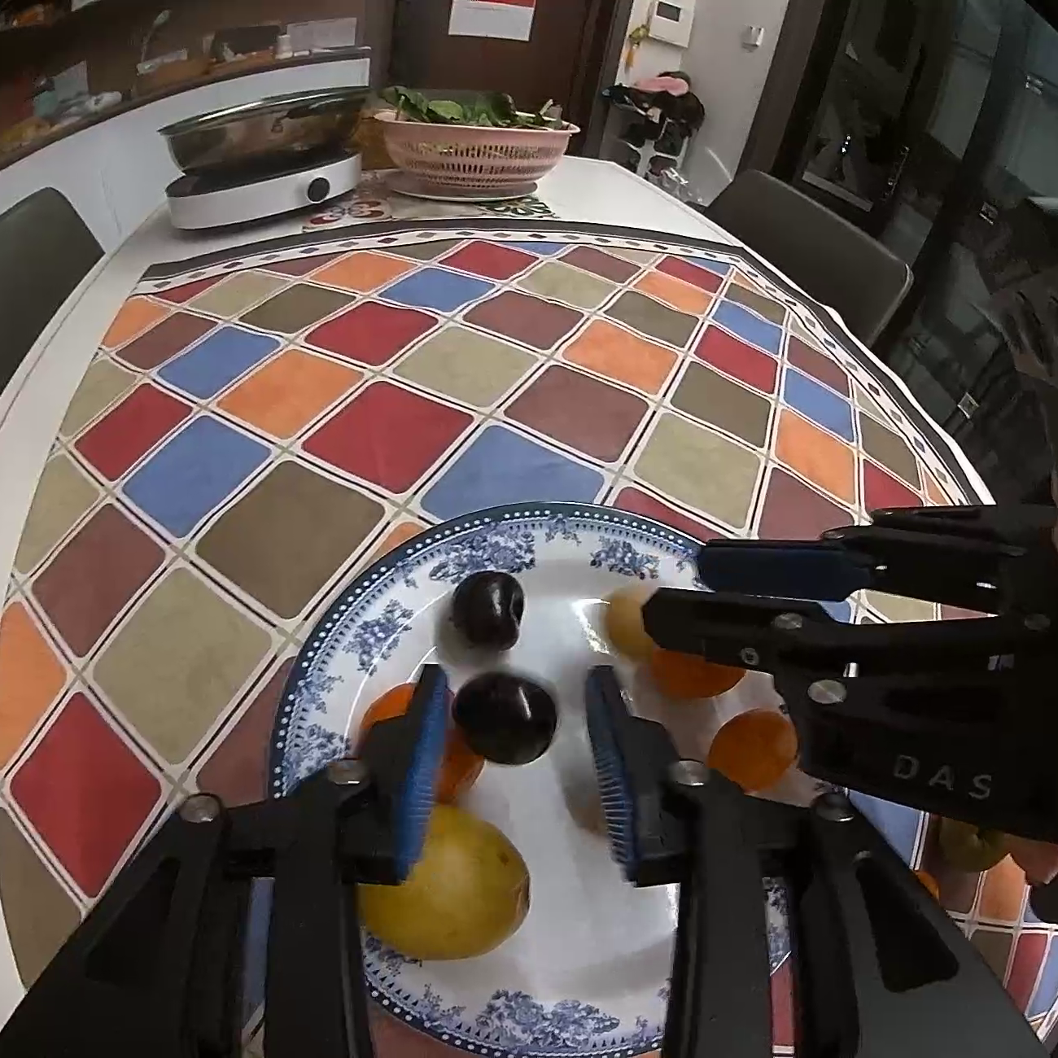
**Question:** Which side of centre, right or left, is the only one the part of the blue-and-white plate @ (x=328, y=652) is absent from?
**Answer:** right

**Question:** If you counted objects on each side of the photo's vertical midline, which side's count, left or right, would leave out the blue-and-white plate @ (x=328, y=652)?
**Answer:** right

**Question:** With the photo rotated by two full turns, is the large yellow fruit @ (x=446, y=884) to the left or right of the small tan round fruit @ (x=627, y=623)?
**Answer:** left

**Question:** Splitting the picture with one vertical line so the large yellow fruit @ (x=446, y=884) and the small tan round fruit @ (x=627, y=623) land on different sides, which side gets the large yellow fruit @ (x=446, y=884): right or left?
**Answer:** left

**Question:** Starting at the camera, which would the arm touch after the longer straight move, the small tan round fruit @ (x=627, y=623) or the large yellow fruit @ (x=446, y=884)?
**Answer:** the small tan round fruit

